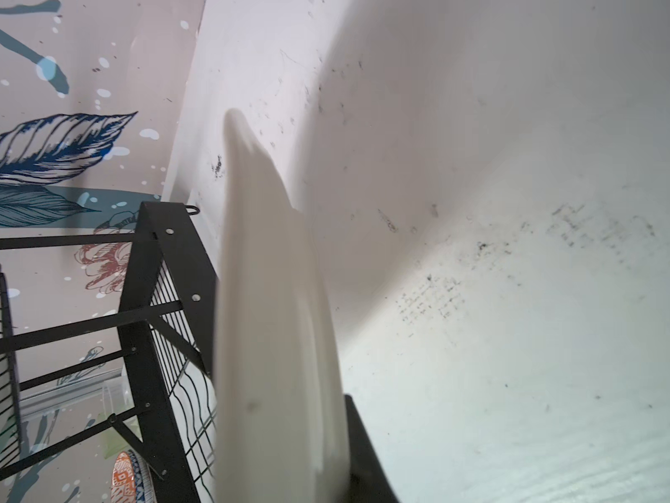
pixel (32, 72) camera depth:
0.322 m
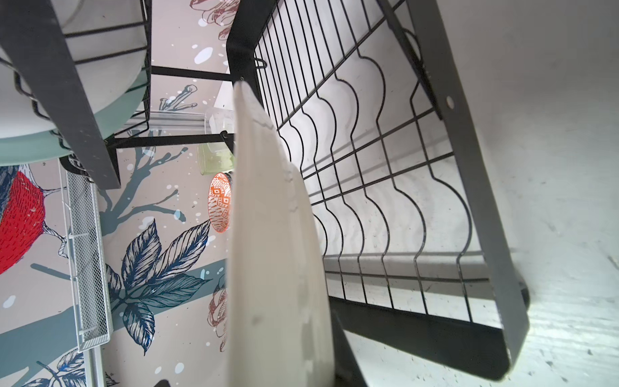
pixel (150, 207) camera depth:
0.680 m
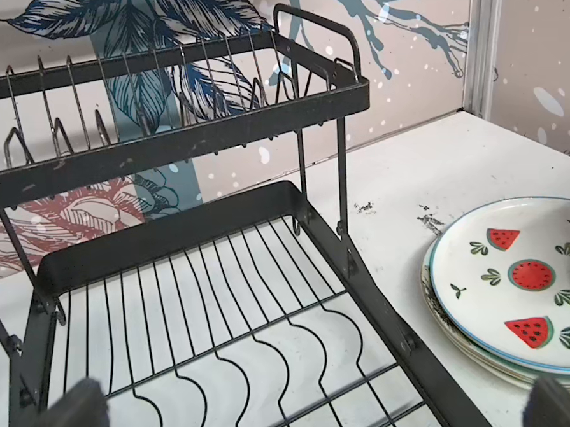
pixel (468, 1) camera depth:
0.734 m
